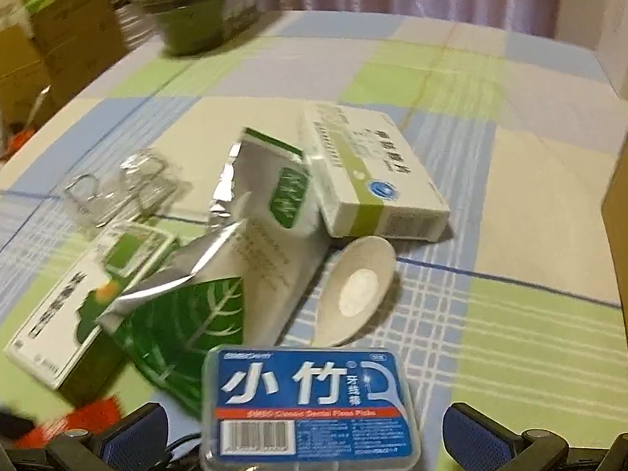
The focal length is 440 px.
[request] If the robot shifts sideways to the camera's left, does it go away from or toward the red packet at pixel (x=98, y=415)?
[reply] toward
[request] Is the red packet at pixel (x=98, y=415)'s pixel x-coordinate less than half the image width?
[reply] yes
